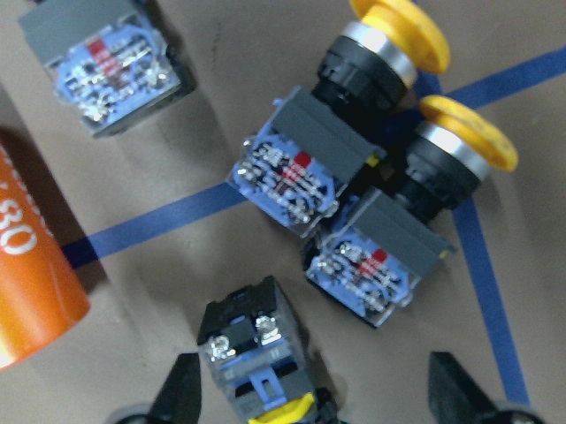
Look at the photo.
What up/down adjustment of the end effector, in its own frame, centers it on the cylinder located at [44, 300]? 1.3 in up
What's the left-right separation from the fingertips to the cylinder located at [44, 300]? 3.4 in left
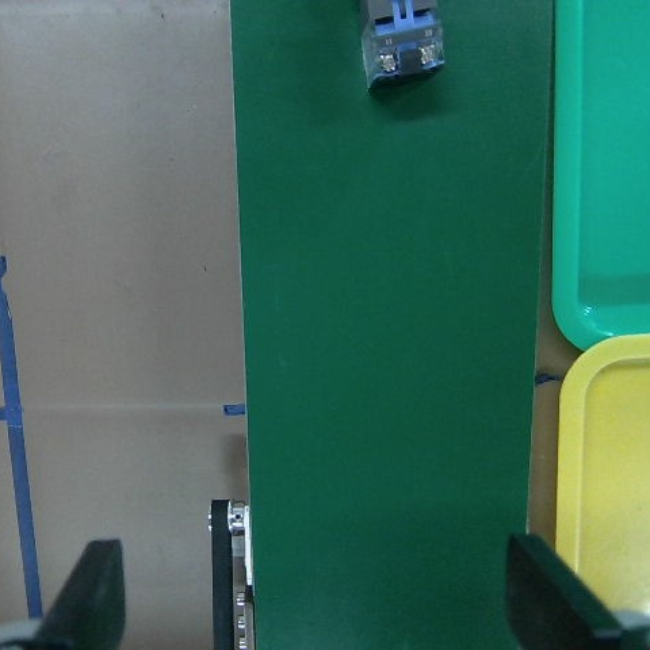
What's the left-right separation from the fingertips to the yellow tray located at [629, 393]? 8.4 in right
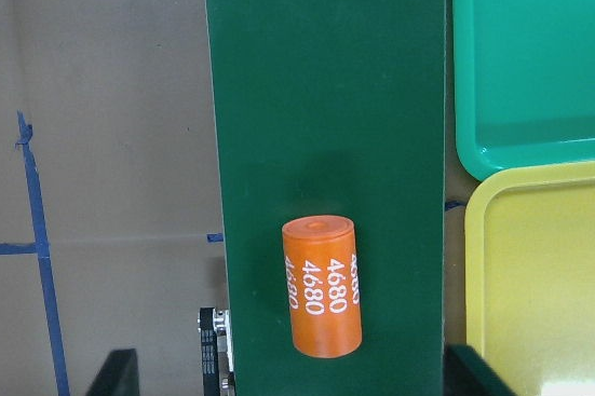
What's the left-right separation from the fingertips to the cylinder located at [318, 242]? 1.1 in right
